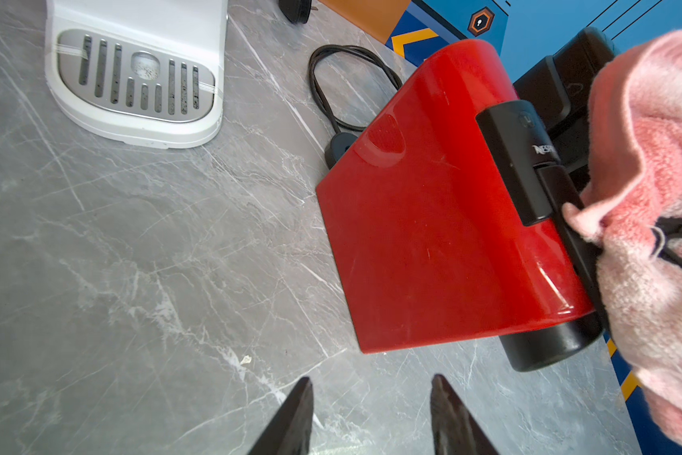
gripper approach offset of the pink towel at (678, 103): 0.08 metres.
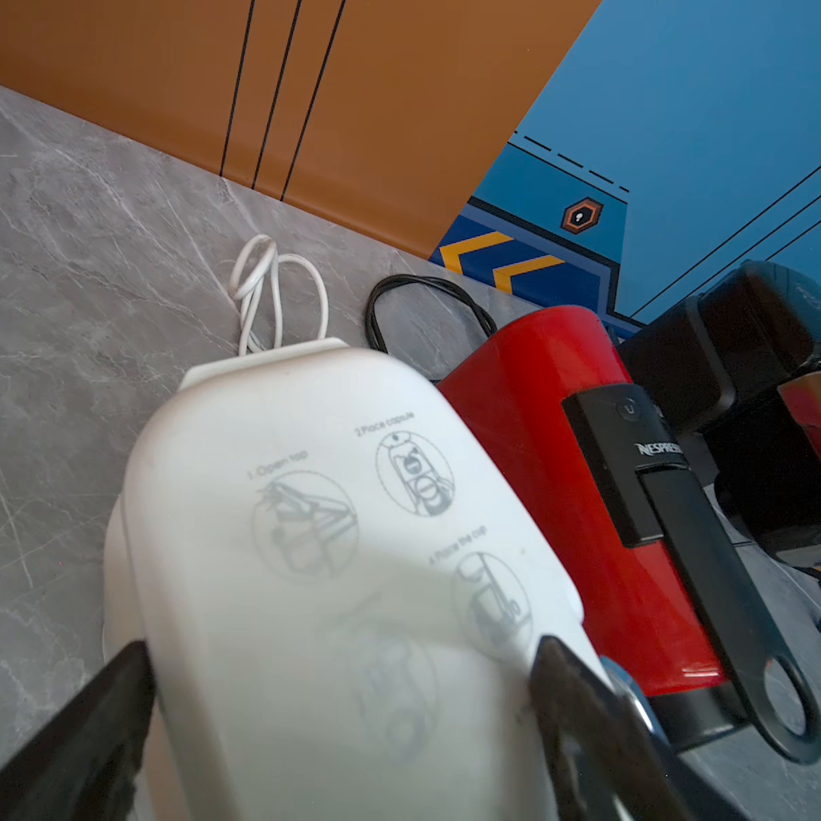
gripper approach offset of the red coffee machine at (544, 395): 0.16 metres.
